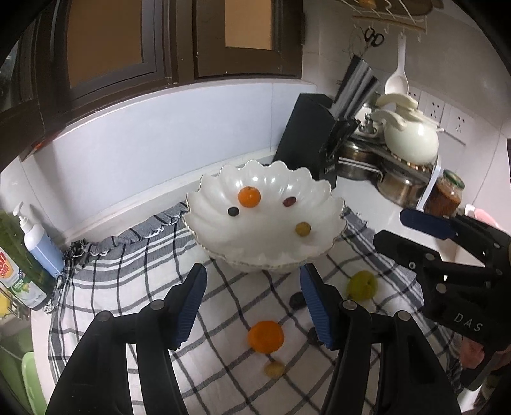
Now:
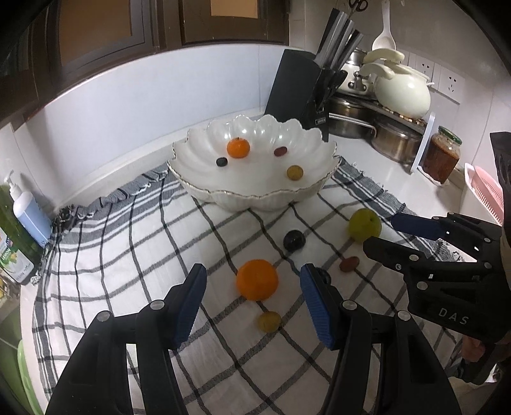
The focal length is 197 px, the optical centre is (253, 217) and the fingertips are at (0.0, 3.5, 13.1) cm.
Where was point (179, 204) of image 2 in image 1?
[193, 255]
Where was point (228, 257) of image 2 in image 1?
[240, 313]
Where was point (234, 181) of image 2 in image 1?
[245, 235]
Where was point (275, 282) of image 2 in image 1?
[281, 339]
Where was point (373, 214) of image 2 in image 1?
[371, 276]
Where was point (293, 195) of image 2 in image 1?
[301, 257]
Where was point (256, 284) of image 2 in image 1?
[265, 342]
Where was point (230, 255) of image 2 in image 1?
[242, 311]
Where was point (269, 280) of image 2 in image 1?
[276, 338]
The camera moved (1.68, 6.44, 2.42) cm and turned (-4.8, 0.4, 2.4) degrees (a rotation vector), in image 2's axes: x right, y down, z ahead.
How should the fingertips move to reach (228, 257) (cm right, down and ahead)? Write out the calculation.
Match in image 1: (240, 313)
Lens distortion: too large to triangulate
Depth ≈ 24.1 cm
Right of the camera = (x - centre x) · depth / focal length = (228 - 253) · 24.1 / 197 = -3.1 cm
Down from the camera = (y - centre y) · depth / focal length = (257 - 217) · 24.1 / 197 = 4.9 cm
From the fingertips = (right, down, depth) - fingertips = (-3.1, 4.9, 24.1) - (0.0, 3.5, 13.1) = (-3.1, 1.4, 11.0) cm
Would closing now pinch that exact spot? no
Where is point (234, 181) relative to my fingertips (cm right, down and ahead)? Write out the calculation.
Match in image 1: (245, 235)
Lens distortion: small
Without the rotation = (245, 235) rotated by (4.8, -0.4, -2.4) degrees = (244, 219)
Disparity in y = 219 - 181 = 38 px
Pixels from centre = 219 - 217 = 2 px
Depth = (focal length · move down - pixels from centre · move ahead) / disparity = (197 · 6.44 - 2 · 2.42) / 38 = (1268.68 - 4.84) / 38 = 1263.84 / 38 = 33.3 cm
Right of the camera = (x - centre x) · depth / focal length = (234 - 253) · 33.3 / 197 = -3.2 cm
Down from the camera = (y - centre y) · depth / focal length = (181 - 217) · 33.3 / 197 = -6.1 cm
From the fingertips = (right, down, depth) - fingertips = (-3.2, -6.1, 33.3) - (0.0, 3.5, 13.1) = (-3.2, -9.6, 20.2) cm
Would closing now pinch that exact spot? no
